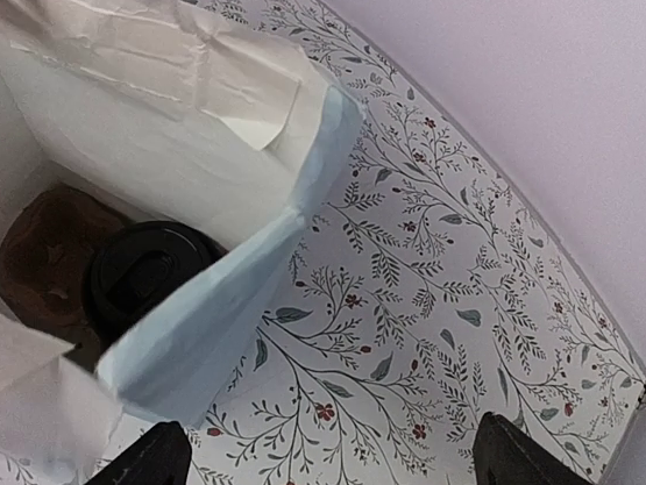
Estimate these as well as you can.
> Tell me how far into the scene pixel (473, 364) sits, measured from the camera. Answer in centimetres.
36.7 centimetres
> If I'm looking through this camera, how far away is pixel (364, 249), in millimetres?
397 millimetres
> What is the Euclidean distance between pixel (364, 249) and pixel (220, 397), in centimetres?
19.9 centimetres
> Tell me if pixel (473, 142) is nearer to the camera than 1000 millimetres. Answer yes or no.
yes
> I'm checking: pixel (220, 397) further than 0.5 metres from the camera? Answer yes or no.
no
